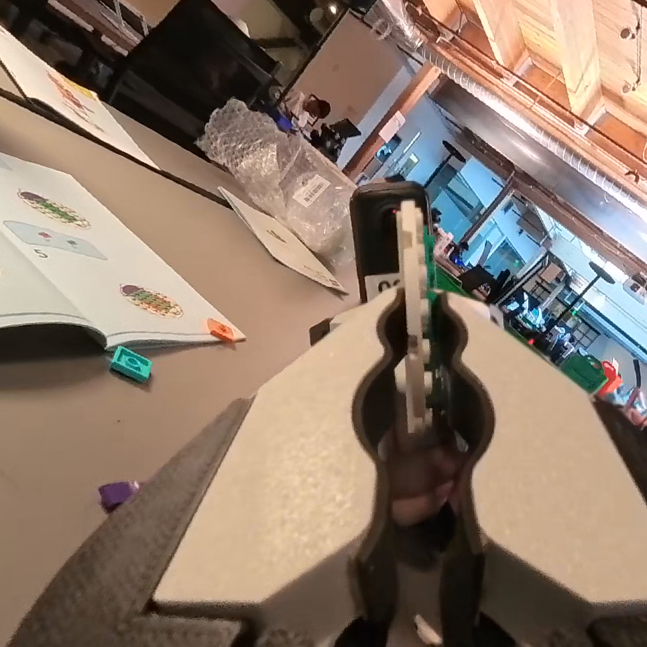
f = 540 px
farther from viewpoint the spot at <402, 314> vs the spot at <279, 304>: The spot at <279, 304>.
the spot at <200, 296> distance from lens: 39.2 cm.
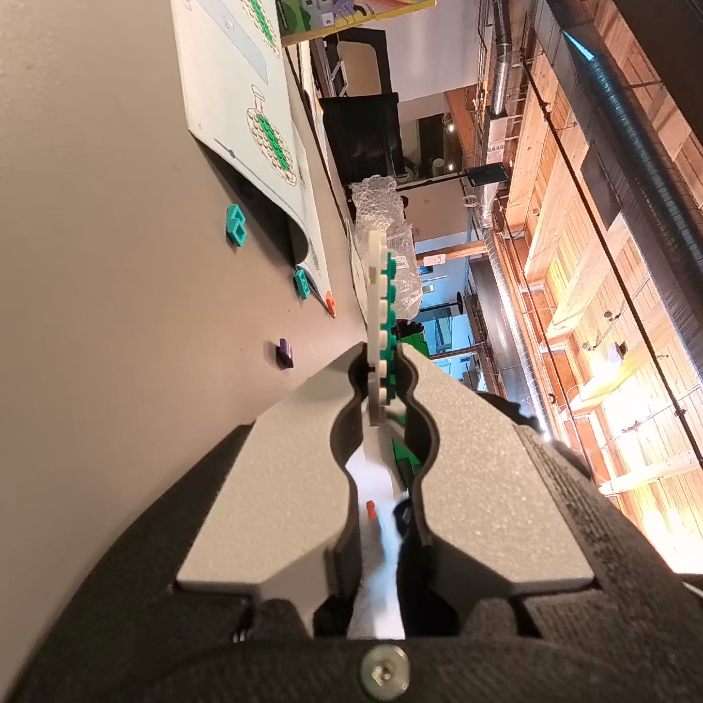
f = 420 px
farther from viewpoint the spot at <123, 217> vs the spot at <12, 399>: The spot at <123, 217>.
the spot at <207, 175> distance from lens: 17.3 cm.
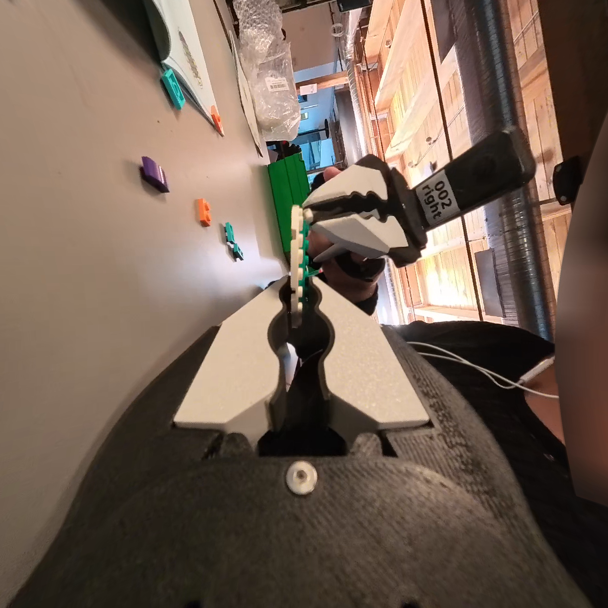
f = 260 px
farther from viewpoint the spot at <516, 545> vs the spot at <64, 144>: The spot at <64, 144>.
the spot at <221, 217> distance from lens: 20.7 cm.
